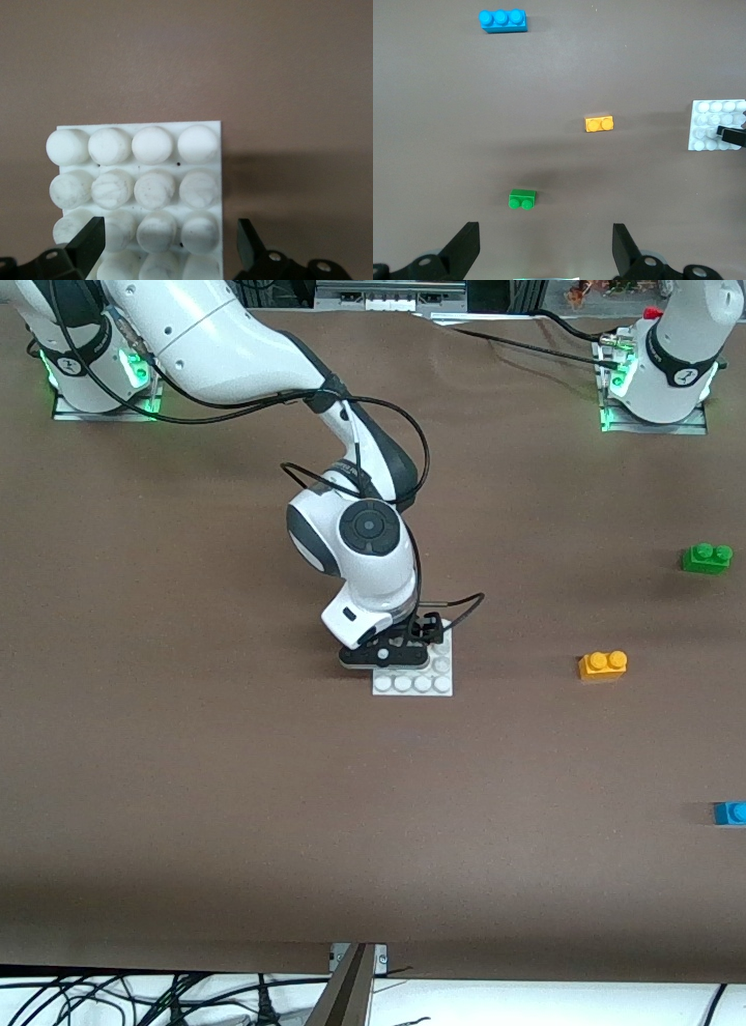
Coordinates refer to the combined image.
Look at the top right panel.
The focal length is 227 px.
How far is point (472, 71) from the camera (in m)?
0.531
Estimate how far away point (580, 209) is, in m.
0.616
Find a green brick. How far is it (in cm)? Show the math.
Location: (522, 198)
Edge pixels: (509, 198), (535, 200)
Apparent span = sqrt((535 - 509)**2 + (200 - 198)**2) = 26 px
Real span ~ 6.6 cm
Distance = focal length * real span / apparent span = 227 * 6.6 / 26 = 57.6 cm
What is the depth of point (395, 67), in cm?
52.6
